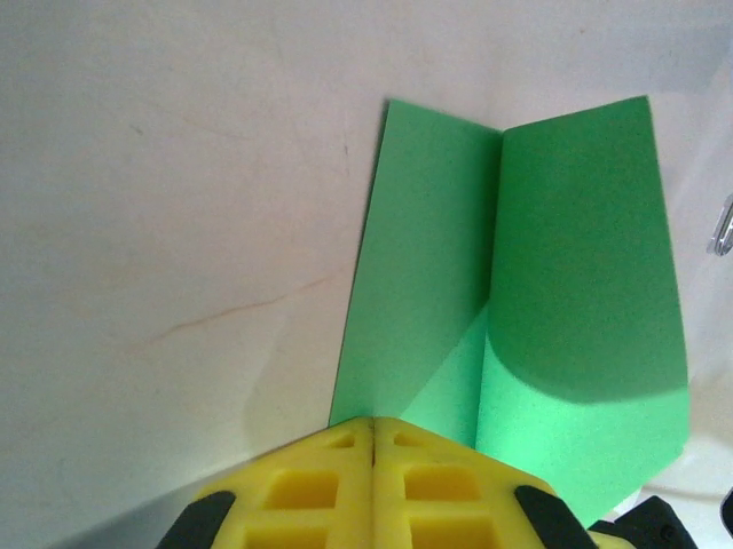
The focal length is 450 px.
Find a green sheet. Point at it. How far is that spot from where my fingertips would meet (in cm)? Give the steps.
Where the fingertips would meet: at (374, 441), depth ≈ 9.4 cm
Green sheet: at (556, 372), depth ≈ 9.0 cm
Ahead = object depth - fingertip depth = 9.0 - 9.4 = -0.4 cm
Right of the fingertips ≈ 3.6 cm
Down from the fingertips ≈ -1.5 cm
Straight-line distance = √(ahead² + right² + down²) = √((-0.4)² + 3.6² + (-1.5)²) = 3.9 cm
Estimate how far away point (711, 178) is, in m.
0.250
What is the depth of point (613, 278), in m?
0.079
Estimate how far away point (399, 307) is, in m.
0.086
